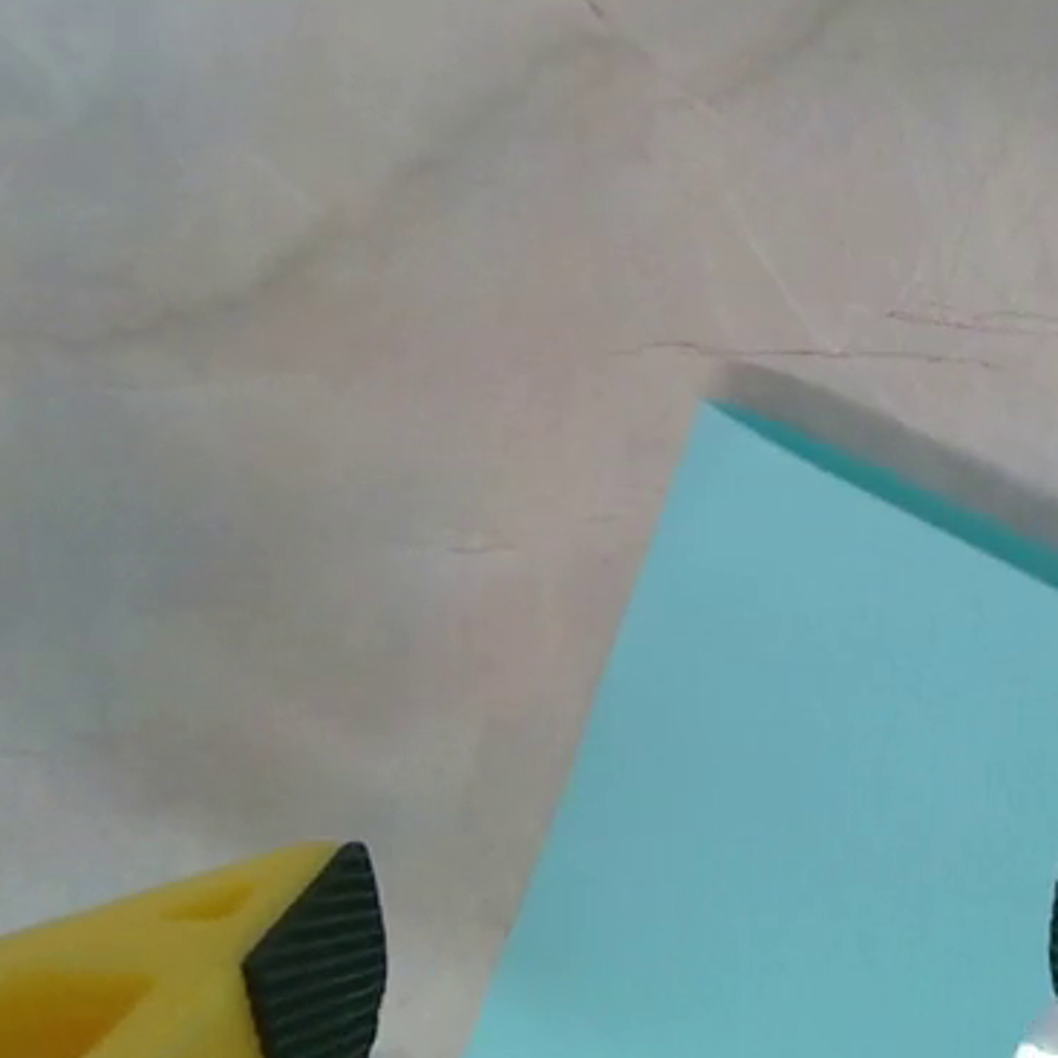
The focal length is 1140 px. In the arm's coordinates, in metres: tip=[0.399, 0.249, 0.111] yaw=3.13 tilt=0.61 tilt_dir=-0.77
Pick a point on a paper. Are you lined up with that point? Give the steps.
Paper: at (857, 733)
Going straight down, the gripper lands at: (999, 652)
Gap right in the image ~ -0.025 m
Gap up in the image ~ -0.016 m
Image right, in the arm's axes = (cos(yaw), sin(yaw)) = (cos(3.13), sin(3.13)) = (-1.000, 0.012)
Image up, in the arm's axes = (-sin(yaw), cos(yaw)) = (-0.012, -1.000)
Move = gap right * image right + gap up * image up = -0.025 * (-1.000, 0.012) + (-0.016) * (-0.012, -1.000) = (0.025, 0.016) m
Target = tip + move = (0.399, 0.249) + (0.025, 0.016) = (0.424, 0.265) m
Distance to move = sqrt(0.025**2 + 0.016**2) = 0.030 m
Lined up (within 0.02 m)? 0.030 >= 0.02, so no
